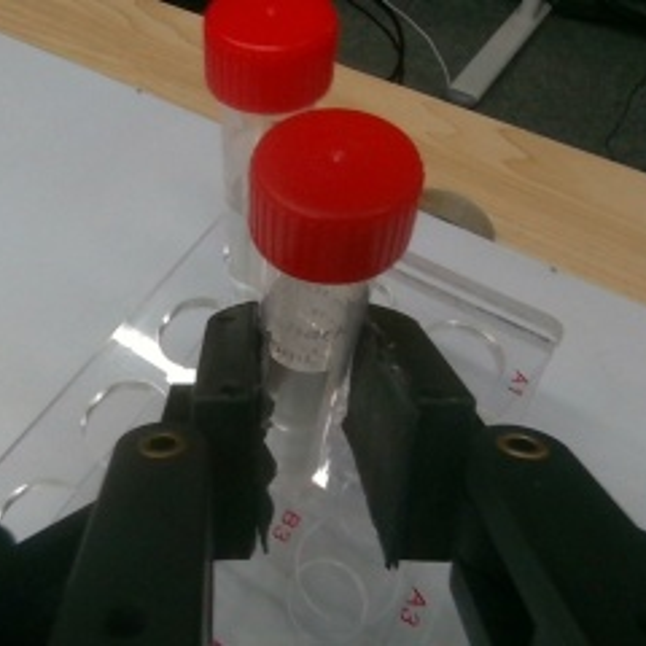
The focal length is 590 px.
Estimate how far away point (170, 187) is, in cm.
24.5
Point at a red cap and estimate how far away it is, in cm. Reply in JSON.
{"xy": [267, 36], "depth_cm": 8.5}
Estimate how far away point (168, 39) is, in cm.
33.9
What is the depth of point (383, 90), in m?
0.309
